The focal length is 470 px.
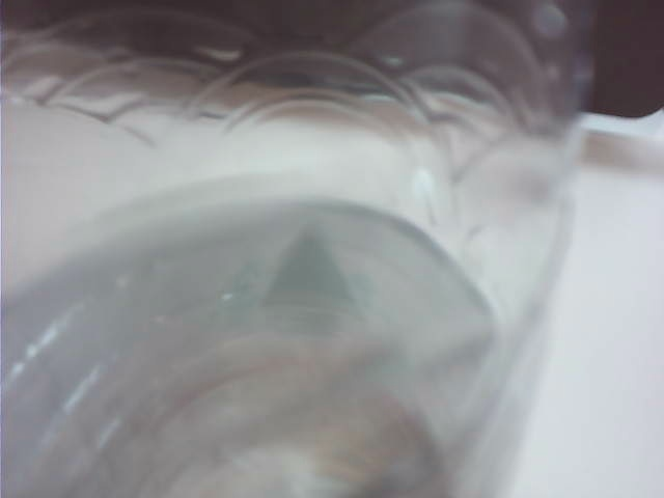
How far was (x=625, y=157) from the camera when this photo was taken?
0.477 m

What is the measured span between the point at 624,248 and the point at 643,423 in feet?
0.521

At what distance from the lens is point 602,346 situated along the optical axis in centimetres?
24.6

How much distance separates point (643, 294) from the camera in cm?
28.7

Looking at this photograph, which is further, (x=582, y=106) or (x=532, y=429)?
(x=582, y=106)

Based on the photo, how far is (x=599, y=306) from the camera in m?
0.274

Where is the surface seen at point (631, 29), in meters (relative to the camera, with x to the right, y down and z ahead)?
(0.270, -0.200, 0.433)

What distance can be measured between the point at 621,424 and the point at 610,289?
0.345ft

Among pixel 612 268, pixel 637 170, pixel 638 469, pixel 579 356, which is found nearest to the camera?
pixel 638 469

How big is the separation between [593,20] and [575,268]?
0.895ft

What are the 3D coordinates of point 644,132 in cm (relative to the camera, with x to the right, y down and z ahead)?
(35.3, -13.3, 54.4)

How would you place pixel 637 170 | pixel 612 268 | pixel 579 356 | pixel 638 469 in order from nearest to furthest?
pixel 638 469 < pixel 579 356 < pixel 612 268 < pixel 637 170

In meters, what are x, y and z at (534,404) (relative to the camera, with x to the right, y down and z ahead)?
(0.088, 0.070, 0.212)

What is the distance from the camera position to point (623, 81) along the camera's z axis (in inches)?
18.11

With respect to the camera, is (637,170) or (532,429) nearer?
(532,429)

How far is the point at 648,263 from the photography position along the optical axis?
0.316 metres

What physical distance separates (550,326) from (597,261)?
87 mm

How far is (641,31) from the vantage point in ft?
1.416

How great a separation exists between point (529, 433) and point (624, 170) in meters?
0.347

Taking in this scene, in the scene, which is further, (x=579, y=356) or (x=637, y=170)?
(x=637, y=170)

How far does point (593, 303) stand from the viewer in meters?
0.275

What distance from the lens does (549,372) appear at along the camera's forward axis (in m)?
0.228
